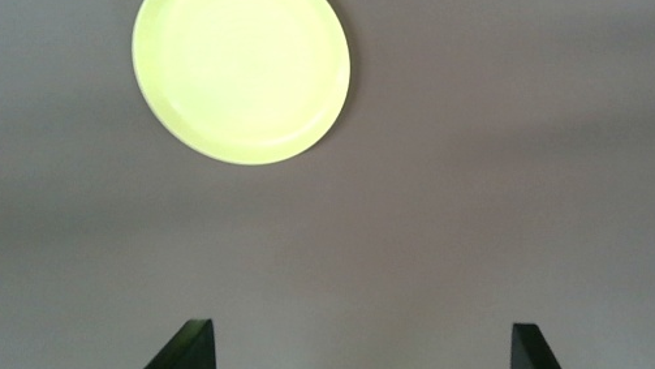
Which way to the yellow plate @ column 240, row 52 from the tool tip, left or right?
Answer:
The yellow plate? left.
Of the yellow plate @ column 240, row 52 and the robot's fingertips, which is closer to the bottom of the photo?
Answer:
The robot's fingertips are nearer the bottom of the photo than the yellow plate @ column 240, row 52.
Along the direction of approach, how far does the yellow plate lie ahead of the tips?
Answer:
Around 29.8 cm forward.
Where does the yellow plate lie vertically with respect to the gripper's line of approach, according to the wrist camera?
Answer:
Target offset 11.4 cm up.
